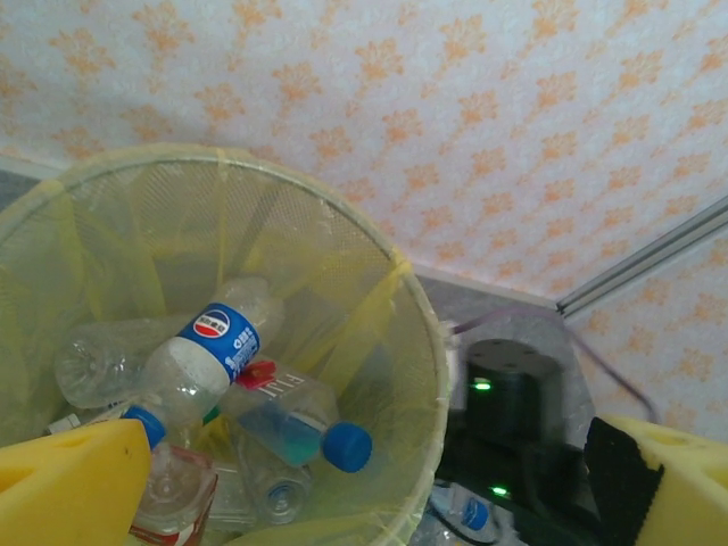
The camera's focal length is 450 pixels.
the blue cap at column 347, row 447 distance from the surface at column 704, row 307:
72.4 cm
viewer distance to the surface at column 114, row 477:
8.4 cm
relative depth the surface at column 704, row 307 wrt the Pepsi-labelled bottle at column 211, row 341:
39.9 cm
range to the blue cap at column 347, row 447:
31.5 cm
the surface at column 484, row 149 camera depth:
60.9 cm
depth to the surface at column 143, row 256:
30.5 cm
